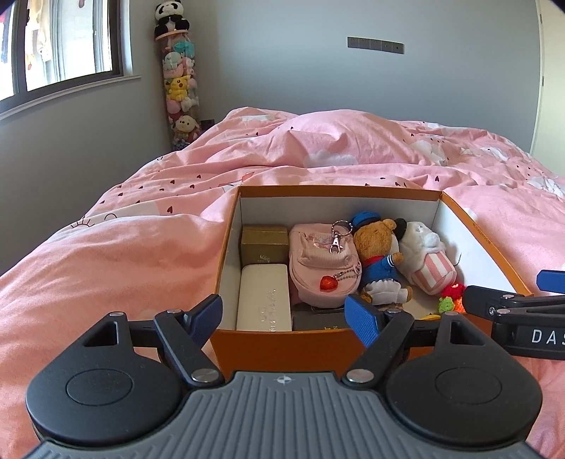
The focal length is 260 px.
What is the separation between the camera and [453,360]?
58mm

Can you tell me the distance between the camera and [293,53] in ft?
5.358

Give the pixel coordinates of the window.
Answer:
(67,53)

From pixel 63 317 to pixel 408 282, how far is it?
15.58 inches

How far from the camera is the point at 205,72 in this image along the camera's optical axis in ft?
5.789

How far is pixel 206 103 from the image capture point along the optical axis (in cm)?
192.2

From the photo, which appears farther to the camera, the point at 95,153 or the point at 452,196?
the point at 95,153

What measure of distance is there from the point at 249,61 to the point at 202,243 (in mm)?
1928

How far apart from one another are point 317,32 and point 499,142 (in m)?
1.455

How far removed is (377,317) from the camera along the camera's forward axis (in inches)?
4.01

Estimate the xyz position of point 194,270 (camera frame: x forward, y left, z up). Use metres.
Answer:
(0.312, 0.110, -0.043)

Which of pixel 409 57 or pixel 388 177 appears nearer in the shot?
pixel 388 177

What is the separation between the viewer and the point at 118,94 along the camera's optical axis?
4.125ft

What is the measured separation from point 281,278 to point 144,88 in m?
1.898

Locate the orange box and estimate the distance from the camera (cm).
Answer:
(473,226), 27.1 cm

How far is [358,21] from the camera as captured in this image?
4.633 feet

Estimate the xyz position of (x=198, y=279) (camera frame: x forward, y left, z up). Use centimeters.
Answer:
(30.5, 10.3, -5.2)

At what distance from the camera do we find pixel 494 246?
231 mm

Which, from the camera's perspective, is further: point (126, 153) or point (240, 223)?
point (126, 153)
